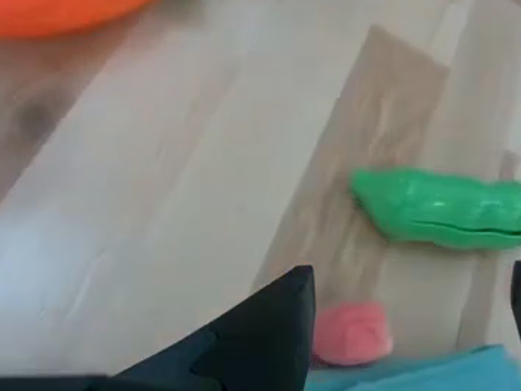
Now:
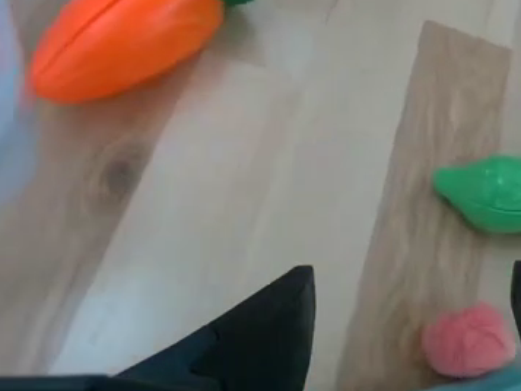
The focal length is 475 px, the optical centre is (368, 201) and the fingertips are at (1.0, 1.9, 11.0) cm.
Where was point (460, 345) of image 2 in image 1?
[343, 335]
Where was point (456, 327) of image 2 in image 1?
[342, 319]
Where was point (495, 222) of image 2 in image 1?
[399, 228]
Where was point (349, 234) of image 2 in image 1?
[260, 217]
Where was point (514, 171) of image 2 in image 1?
[425, 185]
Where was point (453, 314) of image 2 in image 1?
[342, 307]
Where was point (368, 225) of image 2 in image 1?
[279, 211]
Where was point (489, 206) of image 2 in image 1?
[397, 213]
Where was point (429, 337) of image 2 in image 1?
[317, 325]
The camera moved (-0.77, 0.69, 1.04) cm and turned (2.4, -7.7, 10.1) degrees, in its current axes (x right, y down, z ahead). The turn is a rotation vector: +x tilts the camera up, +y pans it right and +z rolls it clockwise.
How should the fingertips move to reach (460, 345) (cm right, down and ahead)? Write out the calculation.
Same point in image 1: (343, 335)
Lens distortion: small
With the camera's turn undone = (343, 335) rotated by (-2.4, 7.7, -10.1) degrees = (433, 354)
Parallax in x = 433 - 460 = -27 px
Pixels from centre = 433 - 368 = 65 px
Depth = (focal length * move right - pixels from centre * move ahead) / parallax = (475 * (-0.77) - 65 * 1.04) / (-27) = (-365.75 - 67.6) / (-27) = -433.35 / (-27) = 16.1 cm
Right of the camera = (x - centre x) * depth / focal length = (460 - 368) * 16.1 / 475 = 3.1 cm
Down from the camera = (y - centre y) * depth / focal length = (345 - 201) * 16.1 / 475 = 4.9 cm
From the fingertips = (right, down, depth) - fingertips = (3.1, 4.9, 16.1) - (1.0, 1.9, 11.0) = (2.1, 3.0, 5.1) cm
Would closing now pinch that exact spot? no
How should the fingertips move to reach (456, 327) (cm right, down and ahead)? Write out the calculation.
Same point in image 1: (342, 319)
Lens distortion: small
With the camera's turn undone = (342, 319) rotated by (-2.4, 7.7, -10.1) degrees = (429, 338)
Parallax in x = 429 - 456 = -27 px
Pixels from centre = 429 - 368 = 61 px
Depth = (focal length * move right - pixels from centre * move ahead) / parallax = (475 * (-0.77) - 61 * 1.04) / (-27) = (-365.75 - 63.44) / (-27) = -429.19 / (-27) = 15.9 cm
Right of the camera = (x - centre x) * depth / focal length = (456 - 368) * 15.9 / 475 = 2.9 cm
Down from the camera = (y - centre y) * depth / focal length = (327 - 201) * 15.9 / 475 = 4.2 cm
From the fingertips = (right, down, depth) - fingertips = (2.9, 4.2, 15.9) - (1.0, 1.9, 11.0) = (1.9, 2.3, 4.9) cm
Would closing now pinch that exact spot? no
